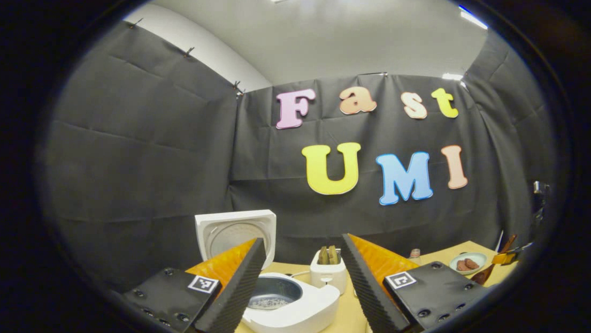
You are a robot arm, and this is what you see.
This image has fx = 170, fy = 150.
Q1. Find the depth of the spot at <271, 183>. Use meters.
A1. Around 1.098 meters.

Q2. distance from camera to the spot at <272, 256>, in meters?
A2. Around 0.548 meters.

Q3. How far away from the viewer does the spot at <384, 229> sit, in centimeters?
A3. Around 82.2 centimeters.

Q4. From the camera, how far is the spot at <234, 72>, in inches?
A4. Around 84.9 inches.

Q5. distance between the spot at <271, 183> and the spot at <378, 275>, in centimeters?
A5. Around 104.6 centimeters.

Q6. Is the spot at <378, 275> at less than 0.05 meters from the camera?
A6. No.

